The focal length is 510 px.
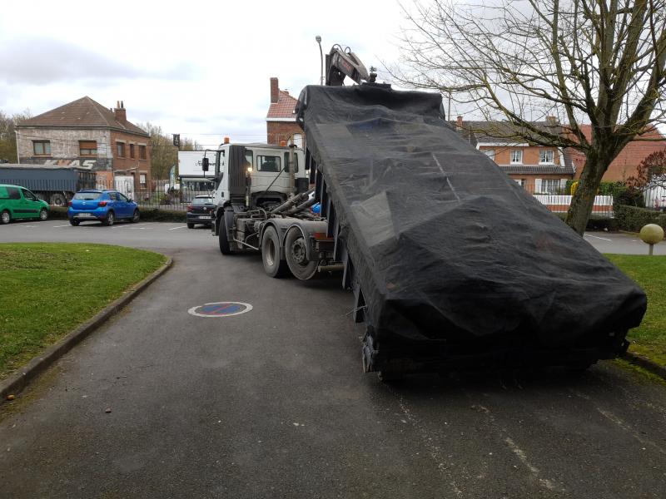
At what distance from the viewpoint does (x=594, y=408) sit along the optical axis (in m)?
4.07

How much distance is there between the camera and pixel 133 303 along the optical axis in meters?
7.77

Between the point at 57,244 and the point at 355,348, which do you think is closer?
the point at 355,348

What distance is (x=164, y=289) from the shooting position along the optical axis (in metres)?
9.01

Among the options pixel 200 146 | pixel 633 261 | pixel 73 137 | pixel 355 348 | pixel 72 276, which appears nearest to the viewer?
pixel 355 348

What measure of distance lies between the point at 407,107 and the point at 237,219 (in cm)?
583

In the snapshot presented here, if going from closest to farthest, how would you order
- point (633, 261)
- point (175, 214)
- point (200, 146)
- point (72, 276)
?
point (72, 276)
point (633, 261)
point (175, 214)
point (200, 146)

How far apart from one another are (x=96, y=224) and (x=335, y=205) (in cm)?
2208

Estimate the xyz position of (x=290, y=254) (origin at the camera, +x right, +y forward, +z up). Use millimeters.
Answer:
(-796, 9383, -100)

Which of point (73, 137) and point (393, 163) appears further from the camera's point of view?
point (73, 137)

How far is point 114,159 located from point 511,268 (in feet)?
150

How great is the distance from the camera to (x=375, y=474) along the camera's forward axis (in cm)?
311

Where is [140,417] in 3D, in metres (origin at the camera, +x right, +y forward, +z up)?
(-1.48, 3.87, -1.29)

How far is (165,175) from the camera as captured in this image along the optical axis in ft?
214

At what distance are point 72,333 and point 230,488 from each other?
369cm

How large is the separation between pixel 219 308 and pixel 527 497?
547cm

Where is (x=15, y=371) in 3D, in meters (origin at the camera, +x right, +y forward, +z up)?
(-2.84, 4.52, -1.09)

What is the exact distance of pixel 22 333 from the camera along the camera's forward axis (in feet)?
17.8

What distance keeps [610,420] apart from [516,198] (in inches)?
91.0

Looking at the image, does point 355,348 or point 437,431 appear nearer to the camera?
point 437,431

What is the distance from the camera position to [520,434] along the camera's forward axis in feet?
11.9

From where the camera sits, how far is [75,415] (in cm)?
392

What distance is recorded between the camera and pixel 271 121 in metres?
41.8
